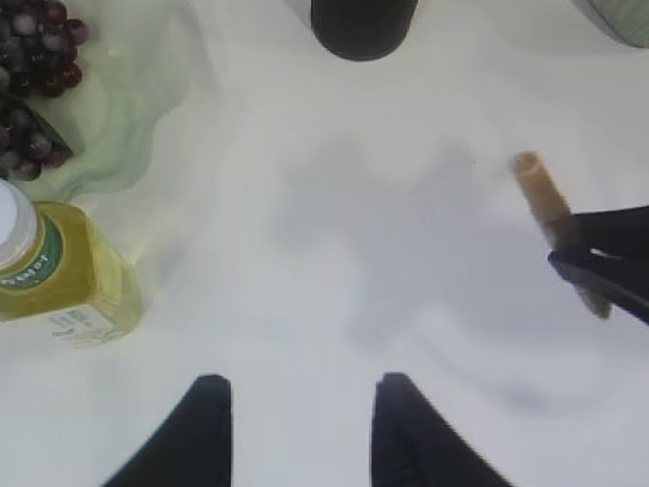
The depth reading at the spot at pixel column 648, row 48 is 0.561 metres.
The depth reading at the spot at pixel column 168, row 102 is 0.478 metres.
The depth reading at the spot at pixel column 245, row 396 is 0.469 metres.
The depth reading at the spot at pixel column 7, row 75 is 0.463 metres.
